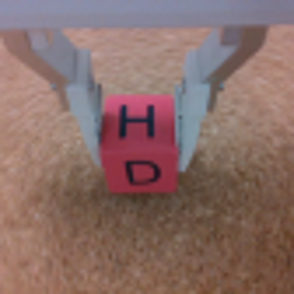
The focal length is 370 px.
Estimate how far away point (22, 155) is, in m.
0.226
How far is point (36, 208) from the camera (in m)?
0.200
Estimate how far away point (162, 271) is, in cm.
17.2
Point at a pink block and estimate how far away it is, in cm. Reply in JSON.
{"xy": [138, 148], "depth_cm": 16.7}
